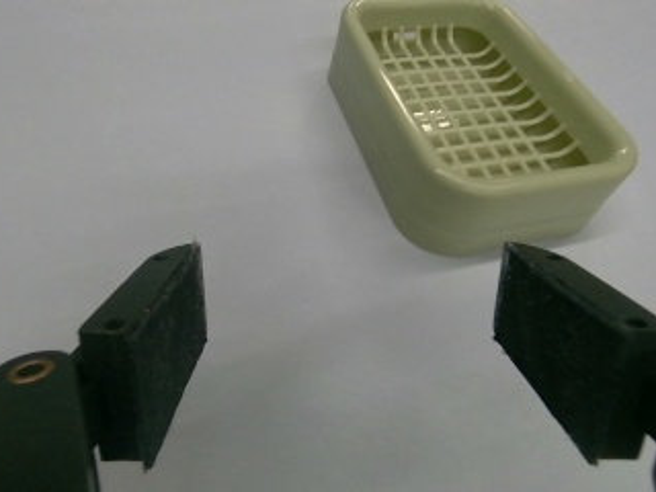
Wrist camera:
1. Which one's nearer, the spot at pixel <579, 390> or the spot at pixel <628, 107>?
The spot at pixel <579, 390>.
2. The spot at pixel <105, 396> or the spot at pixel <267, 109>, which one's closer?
The spot at pixel <105, 396>.
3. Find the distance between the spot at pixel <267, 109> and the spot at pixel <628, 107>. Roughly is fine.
Roughly 186mm.
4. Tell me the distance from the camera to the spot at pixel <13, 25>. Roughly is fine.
Roughly 211mm.
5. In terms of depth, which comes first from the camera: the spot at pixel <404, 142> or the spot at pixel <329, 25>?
The spot at pixel <404, 142>.
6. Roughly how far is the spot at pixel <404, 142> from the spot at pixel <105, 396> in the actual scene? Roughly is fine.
Roughly 125mm.
